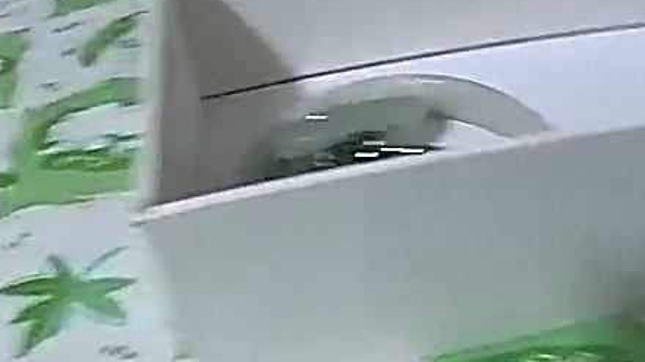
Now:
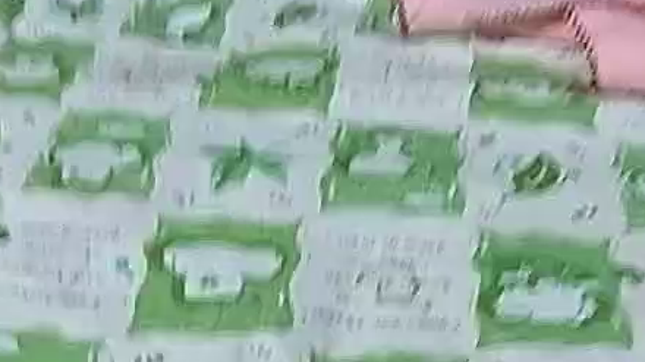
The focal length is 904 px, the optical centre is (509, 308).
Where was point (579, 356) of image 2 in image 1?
out of view
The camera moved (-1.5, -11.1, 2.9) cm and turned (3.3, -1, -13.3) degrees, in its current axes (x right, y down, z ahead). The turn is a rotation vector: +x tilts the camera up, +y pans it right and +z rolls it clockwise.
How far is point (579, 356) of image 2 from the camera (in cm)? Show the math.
In image 1: out of view, so can't triangulate
Estimated depth ~ 24.2 cm
